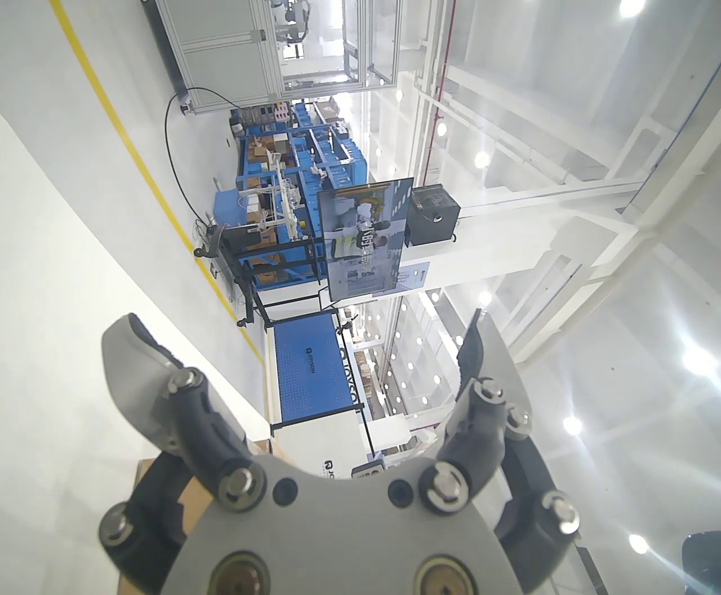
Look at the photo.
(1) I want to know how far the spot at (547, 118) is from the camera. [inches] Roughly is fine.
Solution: 138 inches
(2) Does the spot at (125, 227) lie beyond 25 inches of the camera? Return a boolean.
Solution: true
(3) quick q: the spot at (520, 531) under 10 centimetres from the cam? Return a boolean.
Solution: true
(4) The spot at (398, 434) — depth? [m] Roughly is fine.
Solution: 5.63 metres
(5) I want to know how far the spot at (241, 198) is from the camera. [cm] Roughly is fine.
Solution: 305 centimetres
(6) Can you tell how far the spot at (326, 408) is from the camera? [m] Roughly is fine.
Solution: 3.28 metres
